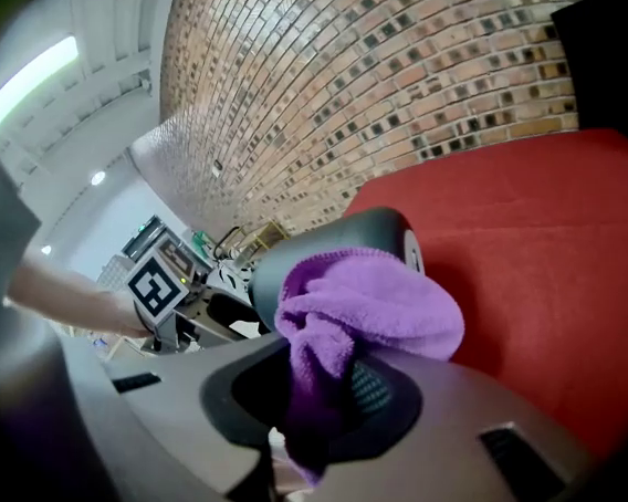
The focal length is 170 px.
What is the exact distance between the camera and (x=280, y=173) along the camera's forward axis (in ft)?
3.477

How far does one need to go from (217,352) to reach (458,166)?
0.499m

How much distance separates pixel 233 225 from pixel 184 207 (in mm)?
2331

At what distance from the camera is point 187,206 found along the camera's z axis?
3.122 m

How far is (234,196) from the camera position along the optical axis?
5.375 ft

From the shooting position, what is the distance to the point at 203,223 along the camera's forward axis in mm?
3427

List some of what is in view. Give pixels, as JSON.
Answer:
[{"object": "purple cloth", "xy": [367, 304]}]

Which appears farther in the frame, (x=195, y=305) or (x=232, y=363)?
(x=195, y=305)

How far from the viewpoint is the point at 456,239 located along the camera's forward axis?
7.56 inches

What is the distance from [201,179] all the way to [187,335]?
223.5 centimetres

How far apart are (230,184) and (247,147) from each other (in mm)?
609

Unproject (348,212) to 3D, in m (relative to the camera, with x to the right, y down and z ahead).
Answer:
(0.100, -0.109, 0.462)

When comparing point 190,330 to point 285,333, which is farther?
point 190,330

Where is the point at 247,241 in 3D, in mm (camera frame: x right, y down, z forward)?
(-698, -96, 1664)

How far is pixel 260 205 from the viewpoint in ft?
4.944

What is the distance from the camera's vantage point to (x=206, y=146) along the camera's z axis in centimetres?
120.9

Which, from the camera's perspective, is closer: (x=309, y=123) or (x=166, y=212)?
(x=309, y=123)

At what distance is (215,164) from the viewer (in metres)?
1.354
